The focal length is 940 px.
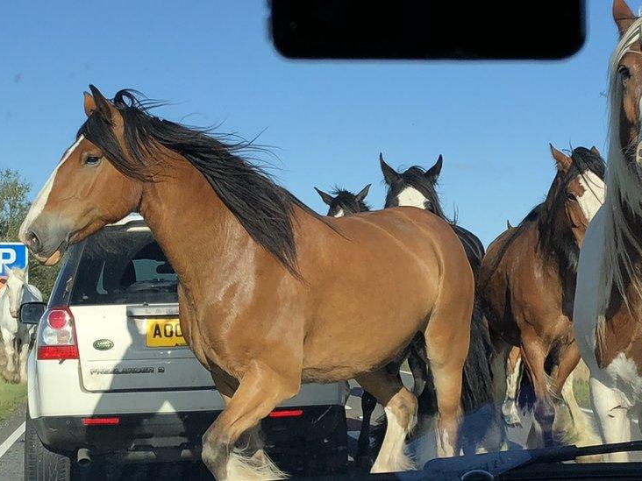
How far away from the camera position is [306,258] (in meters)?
5.22

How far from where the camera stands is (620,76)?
3.91 m

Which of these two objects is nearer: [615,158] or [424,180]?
[615,158]

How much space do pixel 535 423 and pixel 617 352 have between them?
3.29m

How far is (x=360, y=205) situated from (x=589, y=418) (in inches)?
124

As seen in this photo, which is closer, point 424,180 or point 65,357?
point 65,357

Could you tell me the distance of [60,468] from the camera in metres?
6.35

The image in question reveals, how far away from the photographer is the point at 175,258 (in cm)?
509

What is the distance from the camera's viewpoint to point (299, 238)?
5289mm

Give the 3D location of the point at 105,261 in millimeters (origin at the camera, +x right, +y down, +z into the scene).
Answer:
(-1459, 143, 6409)

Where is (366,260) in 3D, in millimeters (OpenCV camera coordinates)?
(265, 118, 5508)

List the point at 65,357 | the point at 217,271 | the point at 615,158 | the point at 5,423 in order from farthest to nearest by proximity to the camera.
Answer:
the point at 5,423 > the point at 65,357 > the point at 217,271 > the point at 615,158

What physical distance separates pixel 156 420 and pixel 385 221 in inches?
77.2

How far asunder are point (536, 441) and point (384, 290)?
227 cm

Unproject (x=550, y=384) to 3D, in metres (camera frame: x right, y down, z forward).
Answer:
(1.86, 1.17, 7.61)

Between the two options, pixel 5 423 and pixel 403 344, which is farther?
pixel 5 423

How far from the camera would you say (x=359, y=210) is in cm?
924

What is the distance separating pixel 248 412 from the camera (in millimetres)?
4652

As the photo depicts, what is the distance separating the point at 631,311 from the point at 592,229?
0.68m

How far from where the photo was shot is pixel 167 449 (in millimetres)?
6130

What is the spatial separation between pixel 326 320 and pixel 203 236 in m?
0.82

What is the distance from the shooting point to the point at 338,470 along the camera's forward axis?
21.3 feet

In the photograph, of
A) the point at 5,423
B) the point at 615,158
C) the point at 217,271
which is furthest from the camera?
the point at 5,423
